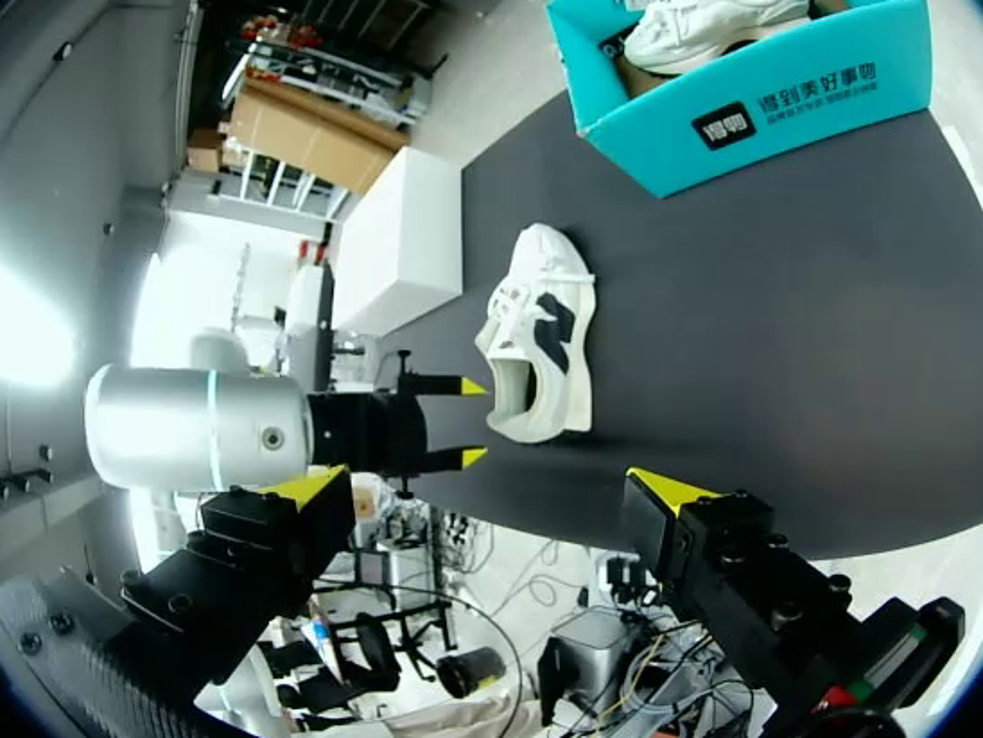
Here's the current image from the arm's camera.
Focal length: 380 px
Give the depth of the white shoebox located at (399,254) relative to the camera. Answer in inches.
24.8 in.
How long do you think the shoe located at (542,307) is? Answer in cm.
27.6 cm.
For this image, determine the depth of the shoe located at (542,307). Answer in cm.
44.3 cm.
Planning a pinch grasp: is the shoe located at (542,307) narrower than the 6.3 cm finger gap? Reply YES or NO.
NO.
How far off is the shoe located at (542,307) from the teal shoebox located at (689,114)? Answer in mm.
271 mm.
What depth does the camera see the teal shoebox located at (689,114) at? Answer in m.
0.258 m.
